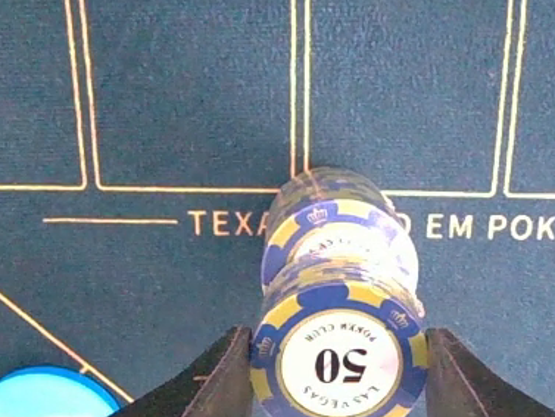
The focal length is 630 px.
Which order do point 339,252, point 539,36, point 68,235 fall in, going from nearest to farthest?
point 339,252, point 539,36, point 68,235

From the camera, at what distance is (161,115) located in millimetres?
195

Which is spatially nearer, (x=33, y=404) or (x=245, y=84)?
(x=245, y=84)

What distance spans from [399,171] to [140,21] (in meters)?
0.09

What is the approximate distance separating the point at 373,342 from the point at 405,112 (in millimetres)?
83

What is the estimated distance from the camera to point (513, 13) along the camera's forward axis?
182 millimetres

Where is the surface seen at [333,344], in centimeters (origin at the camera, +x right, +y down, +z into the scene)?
(1.2, 2.9, 13.4)

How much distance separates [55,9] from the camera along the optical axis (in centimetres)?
18.9

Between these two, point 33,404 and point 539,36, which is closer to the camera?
point 539,36

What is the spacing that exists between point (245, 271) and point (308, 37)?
0.245 feet

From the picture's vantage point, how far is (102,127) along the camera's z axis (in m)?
0.20

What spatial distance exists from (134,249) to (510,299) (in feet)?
0.41

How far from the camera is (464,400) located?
0.310ft

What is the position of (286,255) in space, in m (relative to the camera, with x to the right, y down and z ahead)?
(0.003, 0.012, 0.158)

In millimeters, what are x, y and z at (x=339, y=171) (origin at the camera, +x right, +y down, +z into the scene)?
(19, -11, 189)

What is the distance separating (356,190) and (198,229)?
0.06 m

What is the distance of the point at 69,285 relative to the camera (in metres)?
0.21

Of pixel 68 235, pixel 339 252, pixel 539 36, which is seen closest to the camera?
pixel 339 252

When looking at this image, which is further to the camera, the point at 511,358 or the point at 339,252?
the point at 511,358

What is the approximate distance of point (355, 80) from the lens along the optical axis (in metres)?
0.19

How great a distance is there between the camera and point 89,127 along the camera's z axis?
19.6 centimetres

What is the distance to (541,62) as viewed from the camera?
185 millimetres
